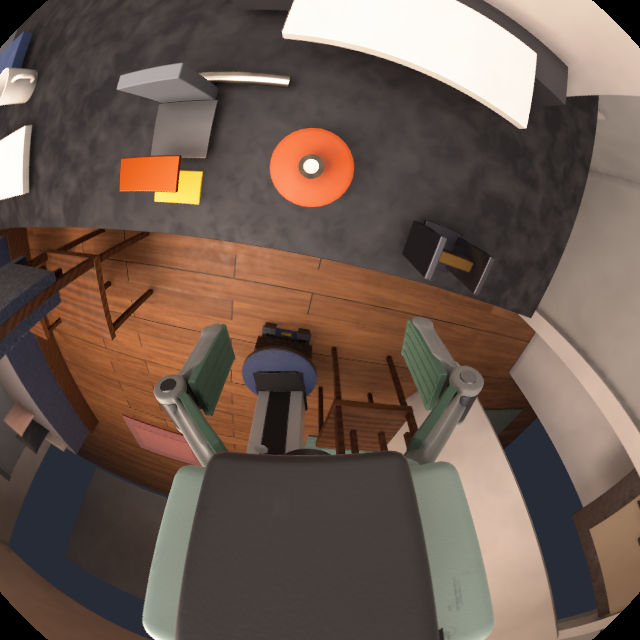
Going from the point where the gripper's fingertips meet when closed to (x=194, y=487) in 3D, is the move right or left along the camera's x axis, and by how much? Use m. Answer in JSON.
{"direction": "left", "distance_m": 0.027}

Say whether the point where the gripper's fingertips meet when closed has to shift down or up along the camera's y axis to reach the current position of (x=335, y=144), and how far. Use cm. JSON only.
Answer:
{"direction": "up", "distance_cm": 20.7}

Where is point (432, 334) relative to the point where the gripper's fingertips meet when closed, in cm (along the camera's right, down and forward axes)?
(5.6, -0.3, -2.2)

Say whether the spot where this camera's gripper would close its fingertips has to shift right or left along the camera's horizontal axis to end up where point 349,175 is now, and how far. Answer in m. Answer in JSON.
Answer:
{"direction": "right", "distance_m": 0.036}

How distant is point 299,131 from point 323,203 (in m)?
0.093

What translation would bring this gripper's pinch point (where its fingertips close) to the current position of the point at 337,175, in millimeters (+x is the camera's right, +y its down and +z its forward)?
(22, -176, 122)

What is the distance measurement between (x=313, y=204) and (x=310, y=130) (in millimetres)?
91

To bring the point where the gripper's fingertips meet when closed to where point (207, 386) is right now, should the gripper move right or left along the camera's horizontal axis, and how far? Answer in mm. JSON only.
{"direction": "left", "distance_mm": 49}

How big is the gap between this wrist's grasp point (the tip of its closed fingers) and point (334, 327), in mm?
1374

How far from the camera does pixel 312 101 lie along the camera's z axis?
25.1 centimetres

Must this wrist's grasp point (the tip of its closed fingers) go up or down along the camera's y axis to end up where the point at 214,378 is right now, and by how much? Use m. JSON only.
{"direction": "down", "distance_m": 0.018}

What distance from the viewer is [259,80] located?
8.50 inches

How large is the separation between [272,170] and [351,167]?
0.091 metres

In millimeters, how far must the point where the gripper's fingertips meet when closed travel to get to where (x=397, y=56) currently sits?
270

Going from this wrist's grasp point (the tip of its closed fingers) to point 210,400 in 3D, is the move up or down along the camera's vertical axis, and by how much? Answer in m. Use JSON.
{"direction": "down", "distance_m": 0.027}

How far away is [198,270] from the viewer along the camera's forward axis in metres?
1.292

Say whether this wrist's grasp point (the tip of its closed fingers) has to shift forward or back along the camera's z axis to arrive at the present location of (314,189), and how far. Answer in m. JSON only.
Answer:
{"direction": "forward", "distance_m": 0.131}

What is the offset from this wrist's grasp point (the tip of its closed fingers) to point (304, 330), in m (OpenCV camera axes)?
(-0.090, 0.052, 1.353)

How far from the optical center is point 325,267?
130.2cm

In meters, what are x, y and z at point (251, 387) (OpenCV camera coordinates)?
(-0.411, 0.405, 1.447)
